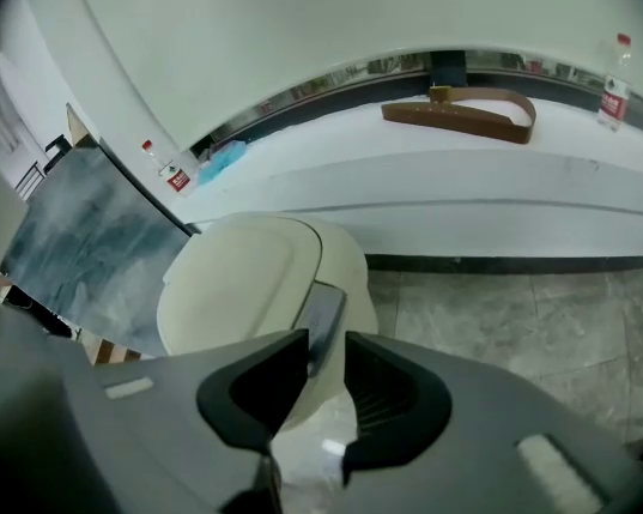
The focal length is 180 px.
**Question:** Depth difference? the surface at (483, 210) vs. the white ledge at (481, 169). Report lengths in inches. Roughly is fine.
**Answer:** The surface at (483, 210) is farther by 2 inches.

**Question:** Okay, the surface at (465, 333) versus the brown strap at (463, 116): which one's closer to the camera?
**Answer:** the brown strap at (463, 116)

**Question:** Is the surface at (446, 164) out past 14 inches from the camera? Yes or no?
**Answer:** No.

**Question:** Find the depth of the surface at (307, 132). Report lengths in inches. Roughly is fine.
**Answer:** I'd say 16 inches.

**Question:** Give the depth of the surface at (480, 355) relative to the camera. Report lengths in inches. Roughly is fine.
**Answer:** About 12 inches.

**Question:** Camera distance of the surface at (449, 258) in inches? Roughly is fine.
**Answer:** The depth is 16 inches.

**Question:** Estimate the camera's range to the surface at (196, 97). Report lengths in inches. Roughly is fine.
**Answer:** 14 inches.

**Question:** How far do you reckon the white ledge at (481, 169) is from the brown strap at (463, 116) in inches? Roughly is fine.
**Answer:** Somewhere around 3 inches.

